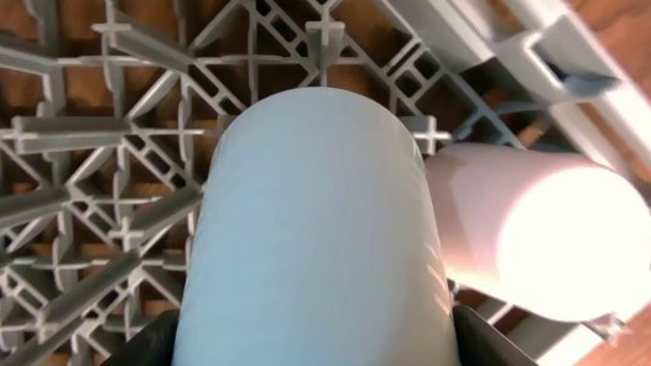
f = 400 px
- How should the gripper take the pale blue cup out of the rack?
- Hold it gently by its sides and lift it straight up so it doesn't catch on the prongs or knock the cup beside it.
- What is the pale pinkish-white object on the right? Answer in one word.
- Cup
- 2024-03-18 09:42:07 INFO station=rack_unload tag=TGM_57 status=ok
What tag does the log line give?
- The tag in the log line is TGM_57.
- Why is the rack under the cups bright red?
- It's grey, not red.
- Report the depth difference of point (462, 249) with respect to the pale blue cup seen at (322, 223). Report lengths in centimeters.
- Roughly 8.1 cm.
